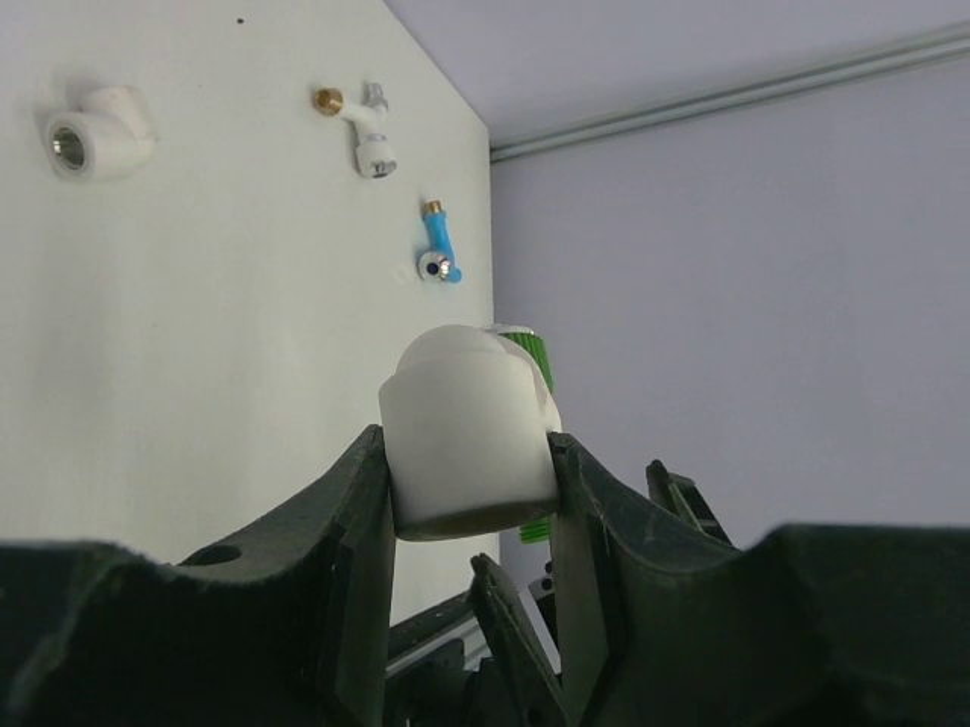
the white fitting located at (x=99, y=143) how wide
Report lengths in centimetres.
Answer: Approx. 5.8 centimeters.
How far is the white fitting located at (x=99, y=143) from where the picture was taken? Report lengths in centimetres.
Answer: Approx. 31.9 centimeters.
